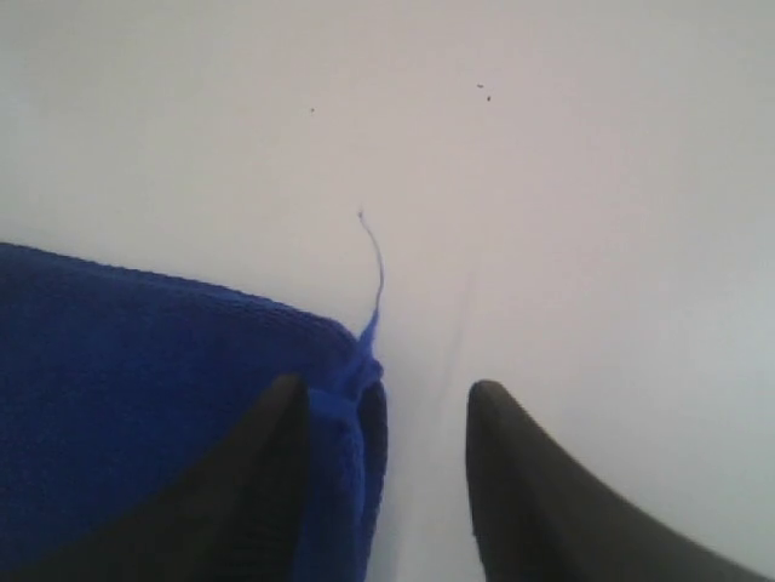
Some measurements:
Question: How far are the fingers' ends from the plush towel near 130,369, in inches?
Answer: The fingertips are 3.1 inches from the plush towel near 130,369.

